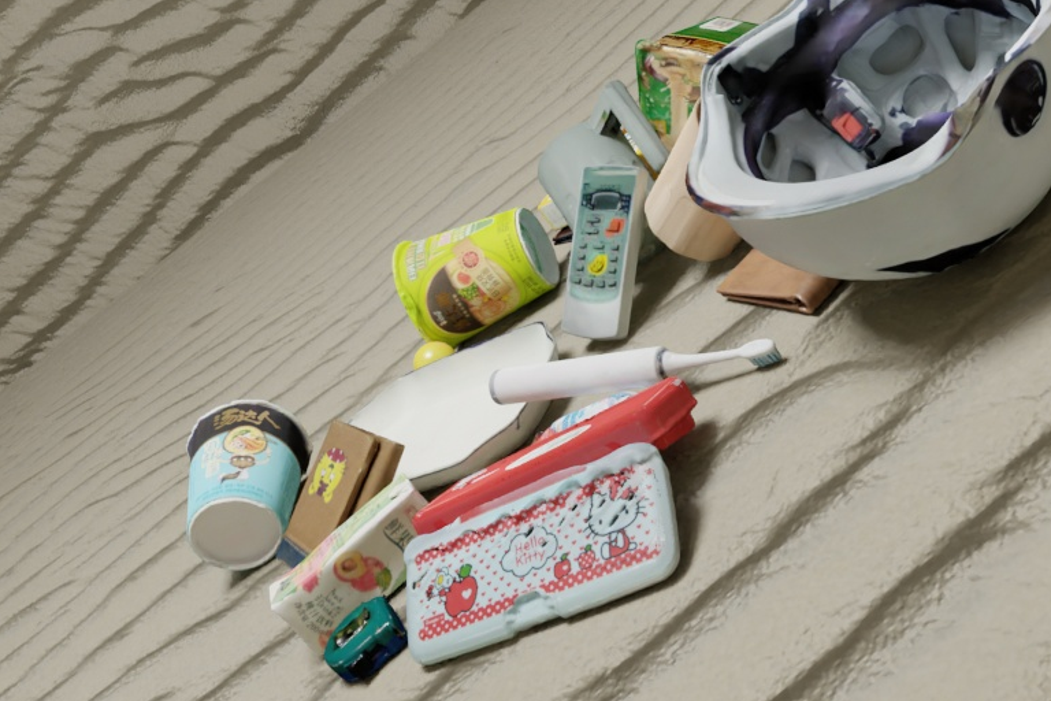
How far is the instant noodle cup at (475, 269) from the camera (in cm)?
114.0
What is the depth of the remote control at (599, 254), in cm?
96.7
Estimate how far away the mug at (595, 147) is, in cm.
103.2
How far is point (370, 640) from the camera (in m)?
0.799
